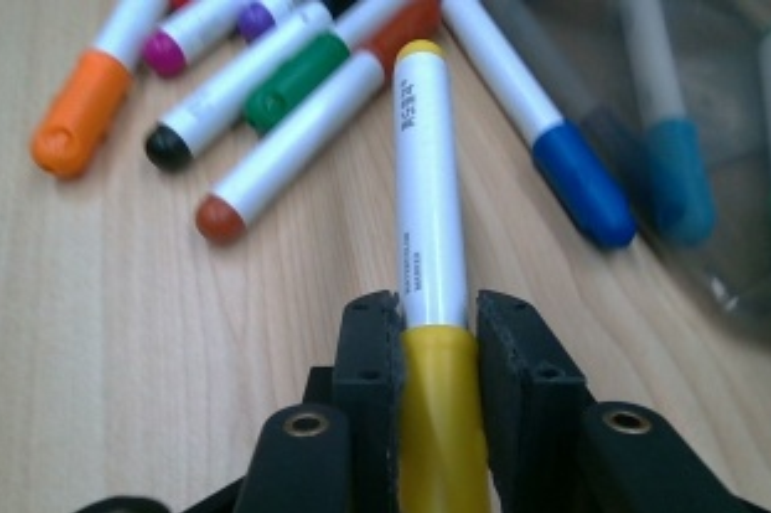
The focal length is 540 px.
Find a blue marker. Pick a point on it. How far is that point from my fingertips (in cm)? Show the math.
Where the fingertips would meet: pixel (433, 329), depth ≈ 11.2 cm
Blue marker: pixel (591, 197), depth ≈ 17.4 cm
Ahead = object depth − fingertip depth = 17.4 − 11.2 = 6.2 cm
Right of the fingertips ≈ 5.6 cm
Down from the fingertips ≈ -3.9 cm
Distance = √(ahead² + right² + down²) = √(6.2² + 5.6² + (-3.9)²) = 9.2 cm
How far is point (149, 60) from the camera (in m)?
0.197
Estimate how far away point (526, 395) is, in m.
0.074
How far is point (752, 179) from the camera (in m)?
0.198
